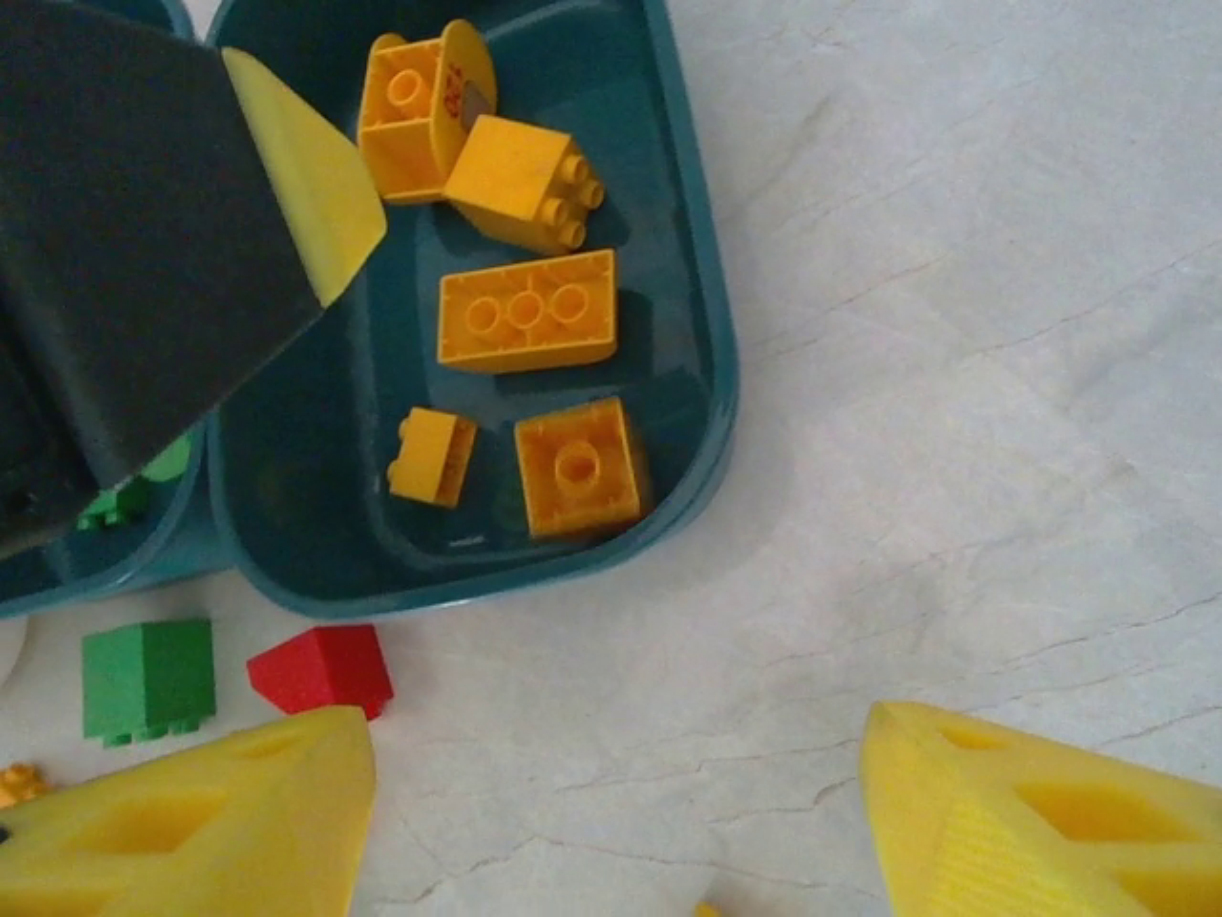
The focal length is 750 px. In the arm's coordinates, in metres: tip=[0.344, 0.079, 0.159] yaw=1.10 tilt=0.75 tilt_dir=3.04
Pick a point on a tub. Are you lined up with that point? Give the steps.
Tub: at (697, 381)
Going straight down, the gripper lands at: (767, 678)
Offset right in the picture ~ -0.016 m
Offset up in the picture ~ 0.095 m
Picture right, in the arm's axes = (cos(yaw), sin(yaw)) = (cos(1.10), sin(1.10)) = (0.454, 0.891)
Picture up, in the arm's axes = (-sin(yaw), cos(yaw)) = (-0.891, 0.454)
Move = offset right * picture right + offset up * picture up = -0.016 * (0.454, 0.891) + 0.095 * (-0.891, 0.454) = (-0.092, 0.029) m
Goal = tip + move = (0.344, 0.079) + (-0.092, 0.029) = (0.252, 0.108) m
Distance to move = sqrt((-0.092)**2 + 0.029**2) = 0.096 m
Lined up (within 0.02 m)? 0.096 >= 0.02, so no
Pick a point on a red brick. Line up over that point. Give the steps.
Red brick: at (319, 667)
Going straight down, the gripper lands at: (767, 678)
Offset right in the picture ~ -0.140 m
Offset up in the picture ~ 0.004 m
Picture right, in the arm's axes = (cos(yaw), sin(yaw)) = (cos(1.10), sin(1.10)) = (0.454, 0.891)
Picture up, in the arm's axes = (-sin(yaw), cos(yaw)) = (-0.891, 0.454)
Move = offset right * picture right + offset up * picture up = -0.140 * (0.454, 0.891) + 0.004 * (-0.891, 0.454) = (-0.067, -0.123) m
Goal = tip + move = (0.344, 0.079) + (-0.067, -0.123) = (0.277, -0.044) m
Distance to move = sqrt((-0.067)**2 + (-0.123)**2) = 0.140 m
Lined up already (within 0.02 m)? 0.140 >= 0.02, so no
